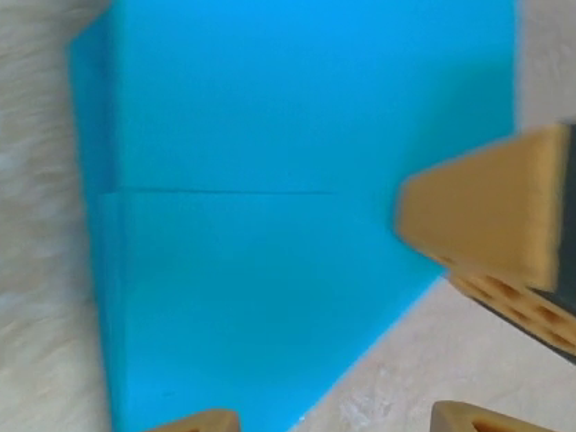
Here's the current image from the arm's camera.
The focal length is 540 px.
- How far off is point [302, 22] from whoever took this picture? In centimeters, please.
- 13.0 centimeters
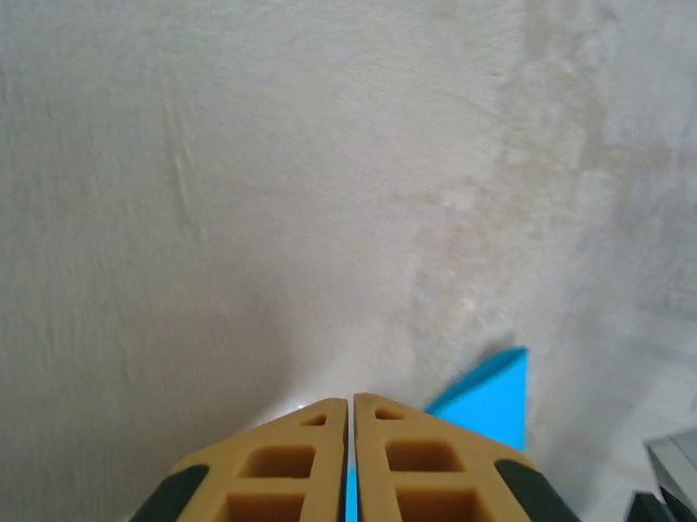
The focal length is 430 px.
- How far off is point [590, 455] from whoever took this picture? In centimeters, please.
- 24.4 centimeters
